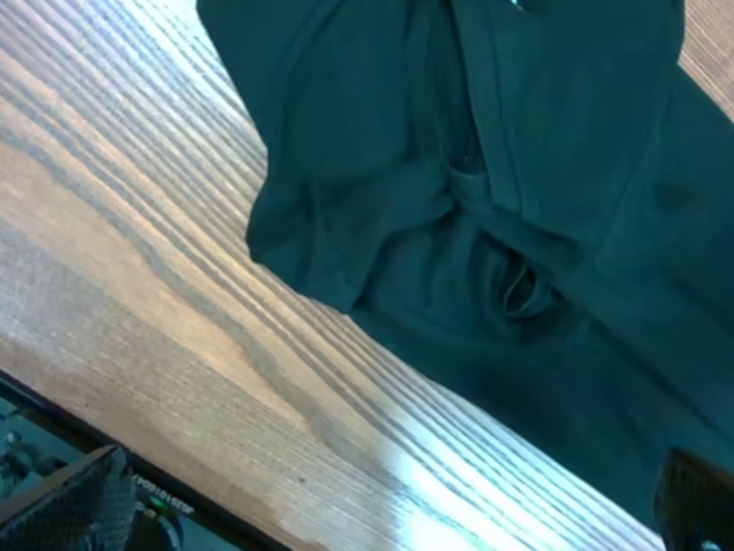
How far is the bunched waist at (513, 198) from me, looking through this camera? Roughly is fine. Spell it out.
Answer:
Twenty-six centimetres.
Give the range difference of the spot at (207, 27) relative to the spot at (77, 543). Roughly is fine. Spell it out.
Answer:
Nineteen centimetres.
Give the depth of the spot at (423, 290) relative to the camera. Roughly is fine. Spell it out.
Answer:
Thirty centimetres.
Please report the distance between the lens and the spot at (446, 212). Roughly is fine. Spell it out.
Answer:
Twenty-eight centimetres.
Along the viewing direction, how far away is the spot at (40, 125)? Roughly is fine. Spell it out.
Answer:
Thirty centimetres.
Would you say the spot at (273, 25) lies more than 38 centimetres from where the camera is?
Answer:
Nope.
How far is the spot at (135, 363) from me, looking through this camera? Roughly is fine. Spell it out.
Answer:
Thirty-four centimetres.
